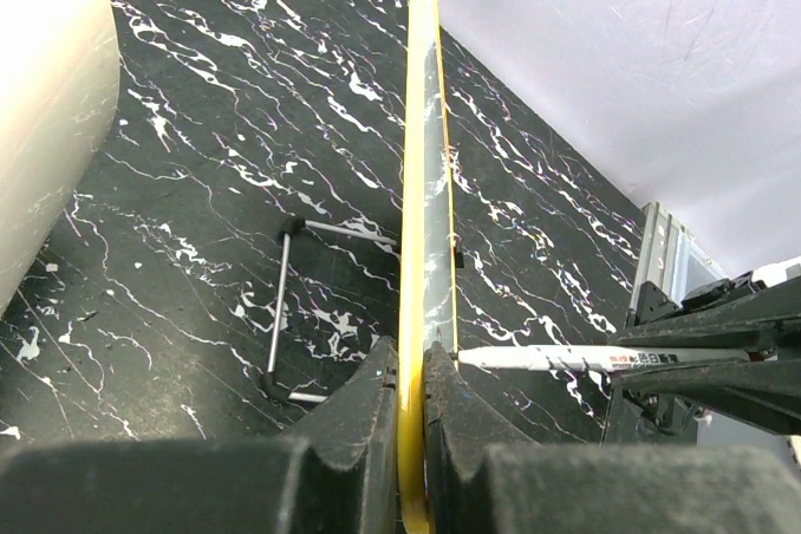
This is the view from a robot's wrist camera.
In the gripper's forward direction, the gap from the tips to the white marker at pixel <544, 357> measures 2.6 centimetres.
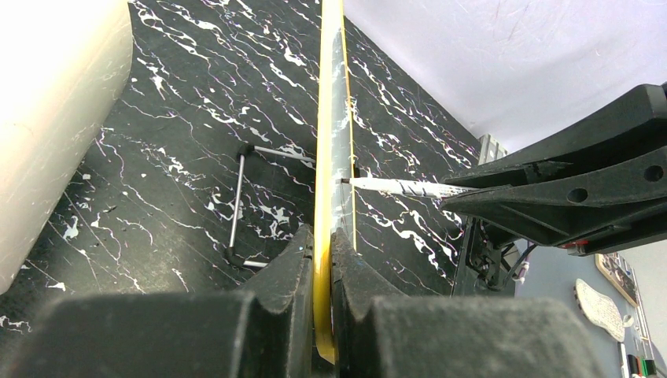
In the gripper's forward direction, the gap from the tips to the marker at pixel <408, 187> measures 7.1 centimetres.
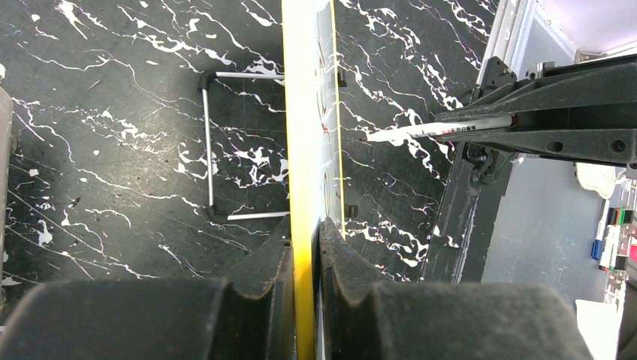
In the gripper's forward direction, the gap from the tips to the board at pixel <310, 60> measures 2.1 centimetres.
